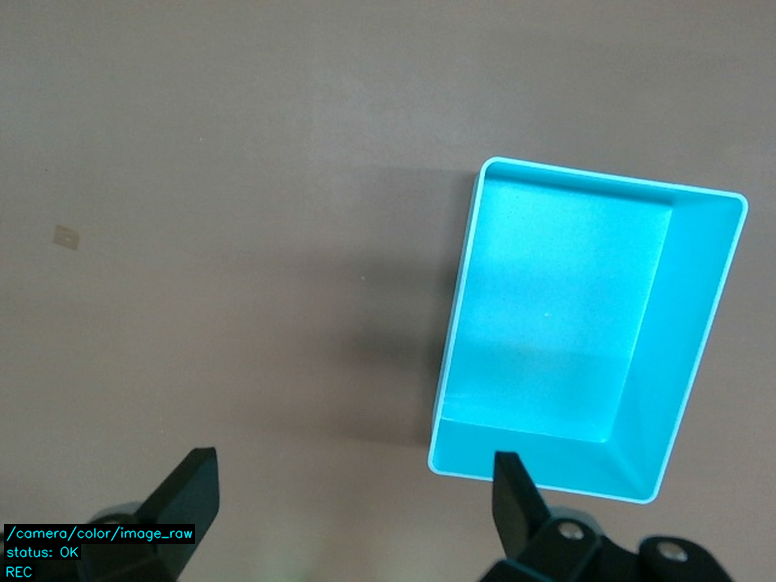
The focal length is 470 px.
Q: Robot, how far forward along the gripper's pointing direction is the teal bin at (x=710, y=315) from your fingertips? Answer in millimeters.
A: 269
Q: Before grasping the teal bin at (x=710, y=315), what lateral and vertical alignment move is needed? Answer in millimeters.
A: right by 310, up by 7
